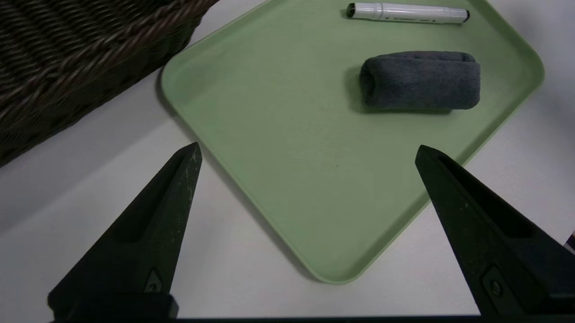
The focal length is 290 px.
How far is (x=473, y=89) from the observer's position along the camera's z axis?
284 millimetres

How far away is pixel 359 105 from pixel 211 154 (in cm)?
16.0

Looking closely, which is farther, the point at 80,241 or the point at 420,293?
the point at 420,293

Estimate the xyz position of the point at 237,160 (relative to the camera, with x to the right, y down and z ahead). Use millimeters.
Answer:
(-46, -2, 271)

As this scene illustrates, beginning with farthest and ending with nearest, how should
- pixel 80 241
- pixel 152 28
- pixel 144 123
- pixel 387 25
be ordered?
pixel 387 25 → pixel 144 123 → pixel 80 241 → pixel 152 28

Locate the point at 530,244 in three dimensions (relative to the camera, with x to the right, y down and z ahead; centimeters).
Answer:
(6.2, 2.1, 7.3)

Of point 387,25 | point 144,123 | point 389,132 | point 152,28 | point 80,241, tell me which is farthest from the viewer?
point 387,25

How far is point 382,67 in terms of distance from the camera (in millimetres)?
275

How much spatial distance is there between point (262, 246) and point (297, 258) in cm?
3.3

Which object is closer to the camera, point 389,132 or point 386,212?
point 386,212

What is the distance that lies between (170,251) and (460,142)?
325 millimetres

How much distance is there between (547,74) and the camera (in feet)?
1.182

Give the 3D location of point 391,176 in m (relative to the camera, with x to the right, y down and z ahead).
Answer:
(0.105, 0.014, 0.293)

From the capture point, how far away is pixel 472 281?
0.286 ft

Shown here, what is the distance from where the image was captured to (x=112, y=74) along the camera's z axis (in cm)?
22.0

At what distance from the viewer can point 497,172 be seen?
0.316 meters

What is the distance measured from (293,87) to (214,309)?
220 mm

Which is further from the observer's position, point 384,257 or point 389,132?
point 389,132

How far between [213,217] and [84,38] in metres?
0.201

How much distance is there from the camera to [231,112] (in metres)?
0.282

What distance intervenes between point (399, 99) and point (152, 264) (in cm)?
26.2

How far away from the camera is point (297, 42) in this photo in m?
0.312

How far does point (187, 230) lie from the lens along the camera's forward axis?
25.3cm
